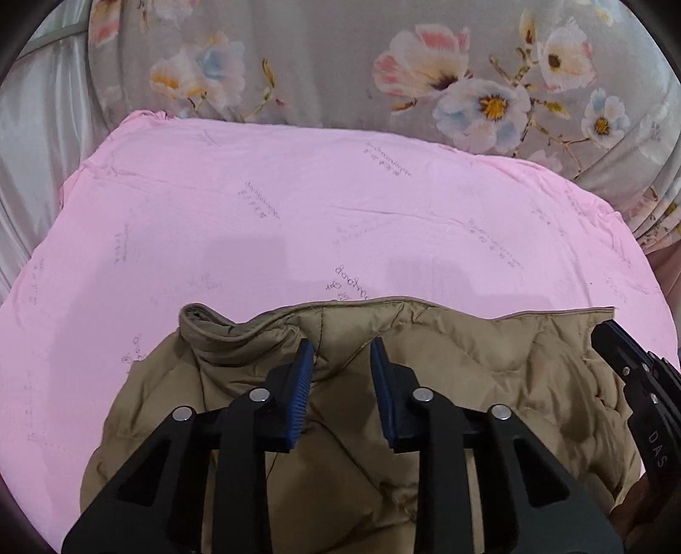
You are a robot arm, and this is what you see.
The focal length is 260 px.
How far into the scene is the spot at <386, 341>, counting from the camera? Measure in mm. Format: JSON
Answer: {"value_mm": 144}
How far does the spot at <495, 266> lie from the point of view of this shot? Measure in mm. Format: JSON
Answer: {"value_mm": 307}
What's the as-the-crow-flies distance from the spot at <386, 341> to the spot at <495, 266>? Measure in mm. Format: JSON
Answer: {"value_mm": 251}
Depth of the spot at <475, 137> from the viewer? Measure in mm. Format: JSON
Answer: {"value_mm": 467}
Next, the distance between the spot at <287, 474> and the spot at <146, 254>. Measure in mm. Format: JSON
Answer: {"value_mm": 307}
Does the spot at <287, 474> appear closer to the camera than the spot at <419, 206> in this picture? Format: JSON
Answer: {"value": true}
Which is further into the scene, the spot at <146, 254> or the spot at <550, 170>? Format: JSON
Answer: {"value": "spot at <550, 170>"}
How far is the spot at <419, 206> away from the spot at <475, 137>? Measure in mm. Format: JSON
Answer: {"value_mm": 297}
